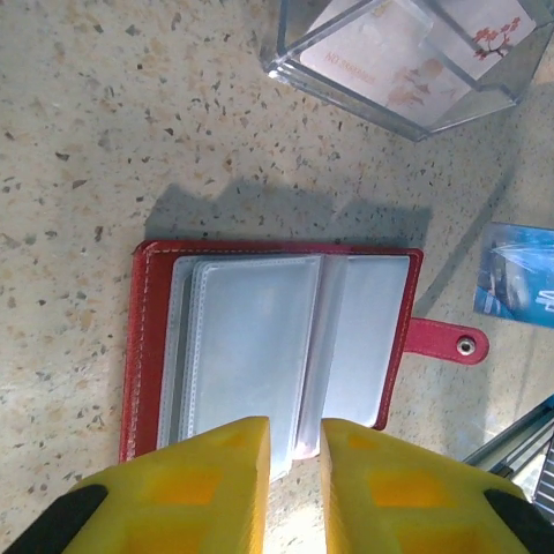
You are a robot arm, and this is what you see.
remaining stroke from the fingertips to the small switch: Not in this picture
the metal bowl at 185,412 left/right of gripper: Can't see any metal bowl
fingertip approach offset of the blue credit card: 0.09 m
